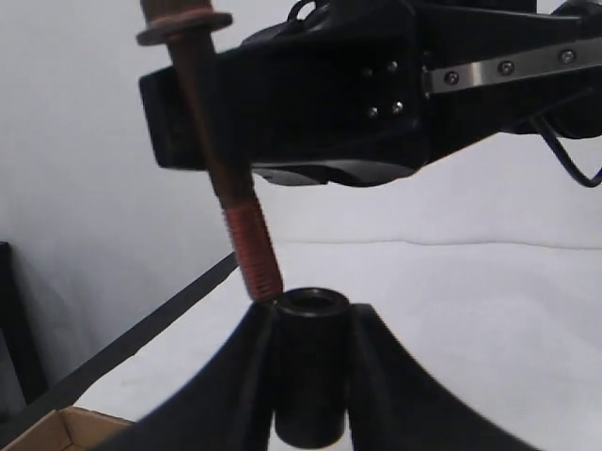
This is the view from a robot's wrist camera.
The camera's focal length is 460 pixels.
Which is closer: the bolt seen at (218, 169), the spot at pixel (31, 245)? bolt seen at (218, 169)
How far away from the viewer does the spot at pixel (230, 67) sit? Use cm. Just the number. 9.8
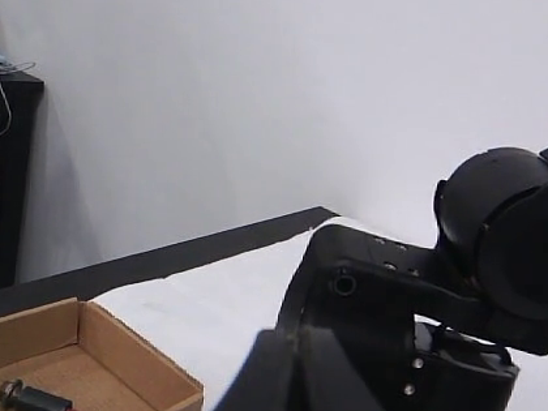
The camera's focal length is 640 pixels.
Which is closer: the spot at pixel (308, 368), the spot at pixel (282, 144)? spot at pixel (308, 368)
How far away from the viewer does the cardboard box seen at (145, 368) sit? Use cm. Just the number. 49.9
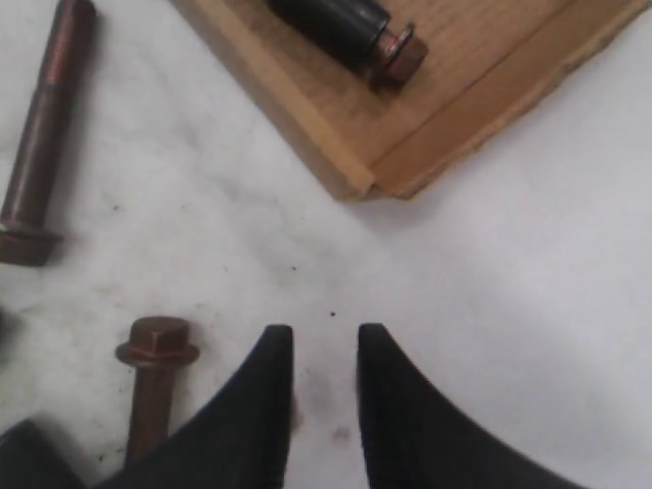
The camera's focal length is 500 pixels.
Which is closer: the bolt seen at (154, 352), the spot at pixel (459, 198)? bolt seen at (154, 352)
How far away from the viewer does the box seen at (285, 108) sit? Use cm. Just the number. 11.1
